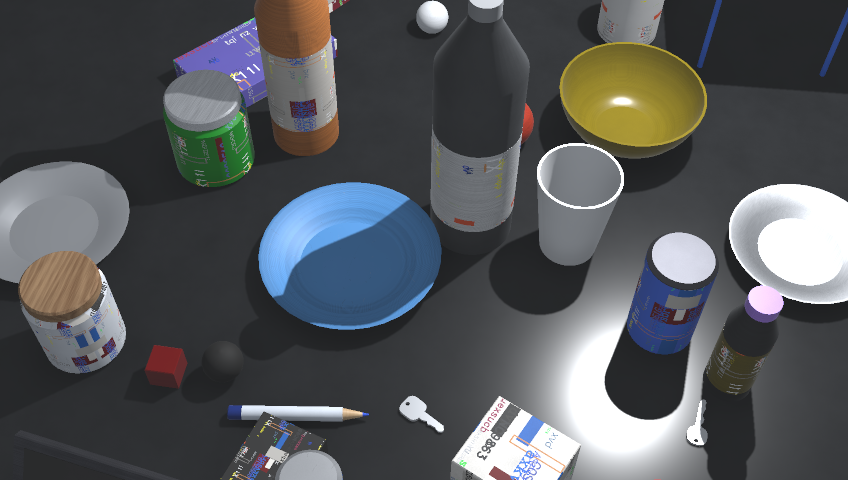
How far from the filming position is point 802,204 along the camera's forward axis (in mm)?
1138

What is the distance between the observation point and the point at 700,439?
977mm

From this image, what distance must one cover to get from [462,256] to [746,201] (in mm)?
315

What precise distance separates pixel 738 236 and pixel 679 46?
31.3cm

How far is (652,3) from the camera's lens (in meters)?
1.242

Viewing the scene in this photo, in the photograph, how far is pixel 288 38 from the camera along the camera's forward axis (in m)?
1.050

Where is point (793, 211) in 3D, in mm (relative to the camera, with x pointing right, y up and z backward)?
(403, 31, -1138)

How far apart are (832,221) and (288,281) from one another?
1.926 ft

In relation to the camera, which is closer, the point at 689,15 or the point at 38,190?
the point at 38,190

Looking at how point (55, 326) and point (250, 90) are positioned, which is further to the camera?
point (250, 90)

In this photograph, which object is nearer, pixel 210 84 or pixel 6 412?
pixel 6 412

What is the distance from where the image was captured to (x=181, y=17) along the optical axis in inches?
52.45

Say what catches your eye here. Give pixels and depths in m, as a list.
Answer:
- block [166, 366]: 0.991 m
- plate [794, 241]: 1.117 m

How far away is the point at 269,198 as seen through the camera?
115.3 cm

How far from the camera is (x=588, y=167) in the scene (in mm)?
1072

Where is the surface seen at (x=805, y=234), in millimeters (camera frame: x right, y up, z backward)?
(411, 6, -1123)

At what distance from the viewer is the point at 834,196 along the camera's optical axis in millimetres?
1133

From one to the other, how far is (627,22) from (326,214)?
0.445m
